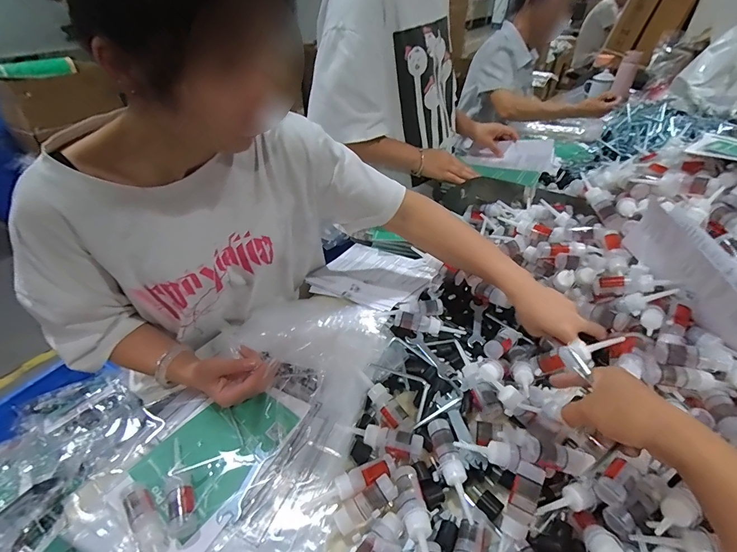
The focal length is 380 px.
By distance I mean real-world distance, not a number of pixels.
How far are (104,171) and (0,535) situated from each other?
2.605 feet

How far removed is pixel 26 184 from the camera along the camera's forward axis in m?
0.423

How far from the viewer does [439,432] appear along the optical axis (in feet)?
1.462

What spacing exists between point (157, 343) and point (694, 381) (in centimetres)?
73.3

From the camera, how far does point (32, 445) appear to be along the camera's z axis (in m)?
0.797

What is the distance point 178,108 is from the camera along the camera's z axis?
39.0 cm

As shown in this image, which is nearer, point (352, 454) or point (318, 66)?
point (352, 454)

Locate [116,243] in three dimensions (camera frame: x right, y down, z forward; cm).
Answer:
(-32.8, -4.3, 49.3)

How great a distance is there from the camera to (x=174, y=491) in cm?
42.1

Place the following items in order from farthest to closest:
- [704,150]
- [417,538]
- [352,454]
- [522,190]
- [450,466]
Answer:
[522,190] → [704,150] → [352,454] → [450,466] → [417,538]

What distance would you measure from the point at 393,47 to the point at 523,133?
74.3 cm

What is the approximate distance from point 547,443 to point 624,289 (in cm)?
26.0

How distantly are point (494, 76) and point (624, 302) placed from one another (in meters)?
1.053

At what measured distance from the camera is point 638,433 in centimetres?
29.5

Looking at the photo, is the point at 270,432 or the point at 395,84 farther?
the point at 395,84

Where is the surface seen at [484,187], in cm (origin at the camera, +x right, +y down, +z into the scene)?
(24.5, -18.7, 80.0)

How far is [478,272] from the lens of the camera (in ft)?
1.900

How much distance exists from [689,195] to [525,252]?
0.244 metres

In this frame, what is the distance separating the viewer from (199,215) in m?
0.536

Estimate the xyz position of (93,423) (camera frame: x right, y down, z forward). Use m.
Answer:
(-0.609, 0.327, 0.836)

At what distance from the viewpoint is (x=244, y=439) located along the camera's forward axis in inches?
18.91

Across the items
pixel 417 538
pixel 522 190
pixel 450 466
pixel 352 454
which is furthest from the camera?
pixel 522 190

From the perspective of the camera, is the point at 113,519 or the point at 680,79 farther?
the point at 680,79
